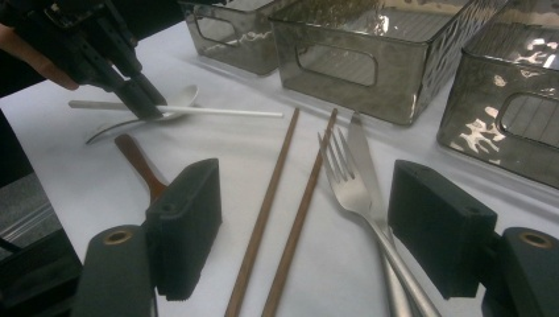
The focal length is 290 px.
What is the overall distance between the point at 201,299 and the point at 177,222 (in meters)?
0.125

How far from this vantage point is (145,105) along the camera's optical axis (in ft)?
0.859

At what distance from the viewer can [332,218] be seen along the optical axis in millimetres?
198

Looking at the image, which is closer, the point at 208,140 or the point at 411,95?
the point at 411,95

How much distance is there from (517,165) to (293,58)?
202 mm

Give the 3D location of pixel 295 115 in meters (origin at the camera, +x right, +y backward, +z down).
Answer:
(0.017, -0.283, -0.042)

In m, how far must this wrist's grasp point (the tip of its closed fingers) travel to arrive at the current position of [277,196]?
0.109

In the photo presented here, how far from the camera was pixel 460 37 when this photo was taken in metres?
0.250

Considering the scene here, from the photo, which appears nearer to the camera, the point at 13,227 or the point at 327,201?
the point at 327,201

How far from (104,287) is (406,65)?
8.75 inches

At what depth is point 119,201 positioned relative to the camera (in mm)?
240

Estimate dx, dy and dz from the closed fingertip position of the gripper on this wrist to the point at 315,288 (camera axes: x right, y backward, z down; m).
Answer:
(0.013, -0.054, 0.069)

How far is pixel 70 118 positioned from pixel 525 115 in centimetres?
44.3

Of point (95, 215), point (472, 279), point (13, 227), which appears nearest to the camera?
point (472, 279)

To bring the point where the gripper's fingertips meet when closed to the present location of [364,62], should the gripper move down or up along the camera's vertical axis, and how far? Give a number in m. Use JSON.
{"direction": "up", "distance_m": 0.085}

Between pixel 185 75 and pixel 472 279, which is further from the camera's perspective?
pixel 185 75

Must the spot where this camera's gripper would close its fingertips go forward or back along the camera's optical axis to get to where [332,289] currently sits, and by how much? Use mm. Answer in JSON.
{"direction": "forward", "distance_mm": 52}

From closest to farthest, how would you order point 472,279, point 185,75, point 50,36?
point 472,279 < point 50,36 < point 185,75

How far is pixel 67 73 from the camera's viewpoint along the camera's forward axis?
0.218 meters

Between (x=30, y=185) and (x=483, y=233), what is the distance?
1.645 m

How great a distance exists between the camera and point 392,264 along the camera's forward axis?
0.162 metres

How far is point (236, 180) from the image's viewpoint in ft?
0.777

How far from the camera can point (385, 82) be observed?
0.755 ft

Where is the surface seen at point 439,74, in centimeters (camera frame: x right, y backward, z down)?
(13.9, -24.7, -7.3)

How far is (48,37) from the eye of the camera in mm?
203

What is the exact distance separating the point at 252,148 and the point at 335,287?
14.0cm

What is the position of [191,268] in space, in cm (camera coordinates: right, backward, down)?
(-2.3, -7.7, 2.9)
